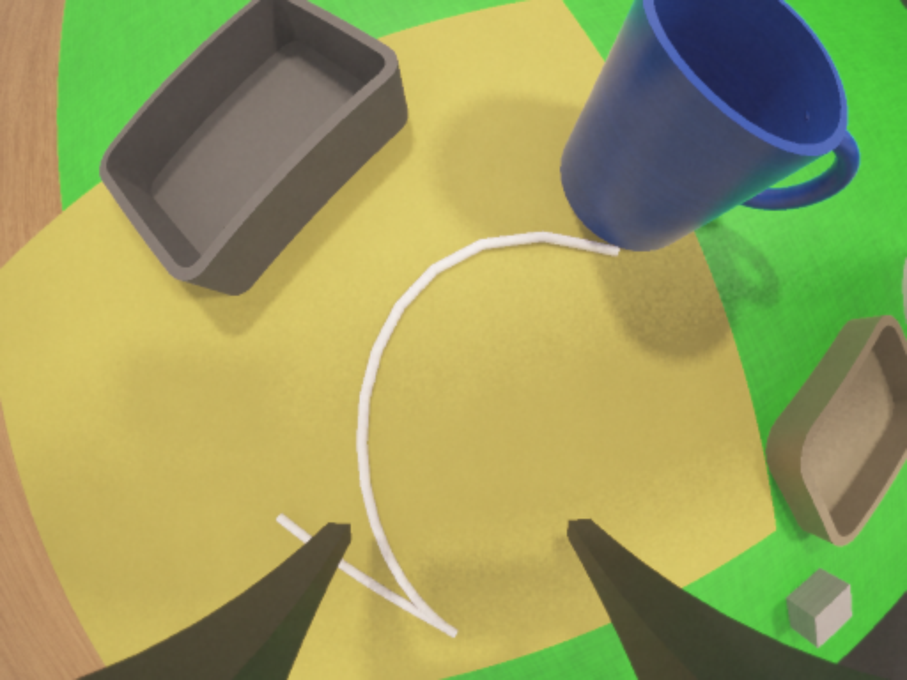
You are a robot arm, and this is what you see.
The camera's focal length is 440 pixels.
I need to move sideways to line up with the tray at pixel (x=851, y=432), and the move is 222 mm right.
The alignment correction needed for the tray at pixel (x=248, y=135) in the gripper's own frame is 101 mm left and 159 mm up.
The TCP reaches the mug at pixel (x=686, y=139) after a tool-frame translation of 57 mm right, 110 mm up and 36 mm back.
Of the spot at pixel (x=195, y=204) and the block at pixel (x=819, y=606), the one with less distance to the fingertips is the spot at pixel (x=195, y=204).
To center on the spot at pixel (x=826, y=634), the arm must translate right.
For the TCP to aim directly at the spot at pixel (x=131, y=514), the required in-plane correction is 171 mm left and 32 mm down.
